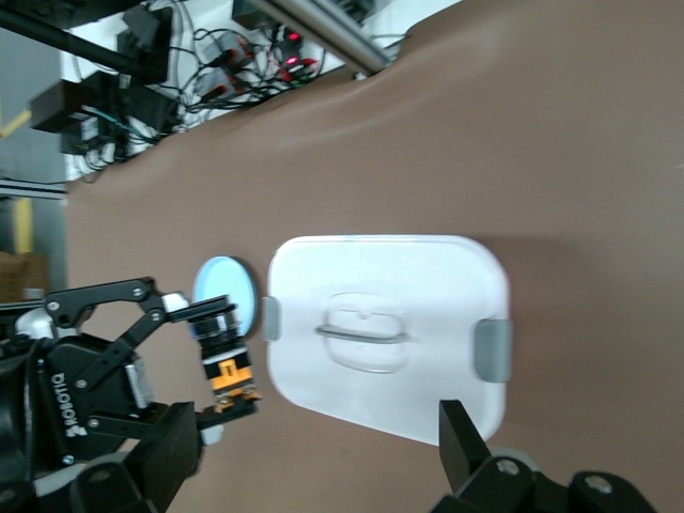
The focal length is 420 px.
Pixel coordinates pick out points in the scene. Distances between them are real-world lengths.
The Euclidean distance from point (602,49) to point (111,46) measures 1173 mm.
Subtracting the depth of point (589,434) from that of point (200,280) gives 407 mm.
Of the two, point (457,292) and point (543,297), the one nearest the camera is point (457,292).
Of point (111,46) and point (602,49), the one in front from the camera's view is point (602,49).
The picture puts point (144,138) at a depth of 1048 mm.
Between point (543,297) and point (589,434), the distance is 178 mm.
